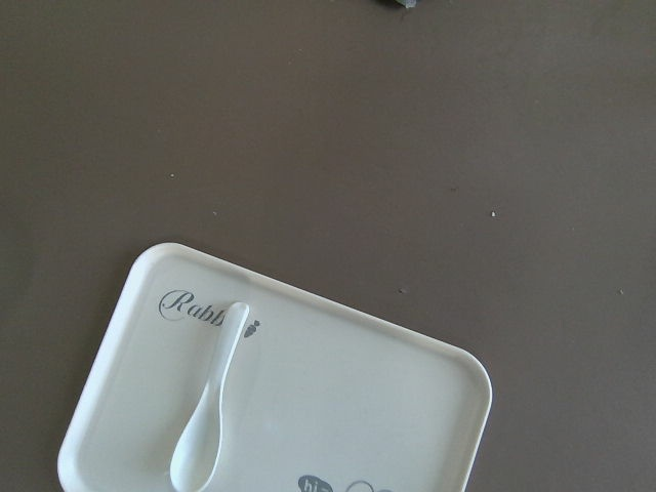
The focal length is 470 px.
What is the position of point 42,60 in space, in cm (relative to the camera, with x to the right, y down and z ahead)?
(-27.0, -17.3, 44.5)

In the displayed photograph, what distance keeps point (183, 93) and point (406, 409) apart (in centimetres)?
33.1

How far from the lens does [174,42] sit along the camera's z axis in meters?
0.434

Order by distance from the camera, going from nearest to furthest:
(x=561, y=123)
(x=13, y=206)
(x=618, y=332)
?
1. (x=618, y=332)
2. (x=561, y=123)
3. (x=13, y=206)

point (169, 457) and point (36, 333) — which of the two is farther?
point (36, 333)

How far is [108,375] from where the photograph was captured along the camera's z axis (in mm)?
397

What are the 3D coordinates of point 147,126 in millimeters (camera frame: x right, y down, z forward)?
(-164, -106, 426)

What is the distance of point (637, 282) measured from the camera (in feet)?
1.208

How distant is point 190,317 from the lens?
0.397 meters

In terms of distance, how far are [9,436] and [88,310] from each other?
125 mm

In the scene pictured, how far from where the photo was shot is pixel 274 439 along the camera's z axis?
37.8 centimetres

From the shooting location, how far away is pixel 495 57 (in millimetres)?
402

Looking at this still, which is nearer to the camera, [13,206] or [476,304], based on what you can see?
[476,304]

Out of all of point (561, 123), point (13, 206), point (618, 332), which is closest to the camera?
point (618, 332)

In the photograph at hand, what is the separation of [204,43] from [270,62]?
0.212 feet

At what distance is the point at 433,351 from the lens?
1.221ft

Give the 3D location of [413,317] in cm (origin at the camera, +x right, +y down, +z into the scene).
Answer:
(6.8, 5.9, 38.2)

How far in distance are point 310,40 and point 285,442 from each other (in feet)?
1.121

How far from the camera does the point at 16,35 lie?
1.480 ft

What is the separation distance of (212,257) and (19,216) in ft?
0.619

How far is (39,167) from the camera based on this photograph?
0.431m

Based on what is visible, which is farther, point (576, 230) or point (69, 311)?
point (69, 311)

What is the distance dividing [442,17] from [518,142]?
128mm
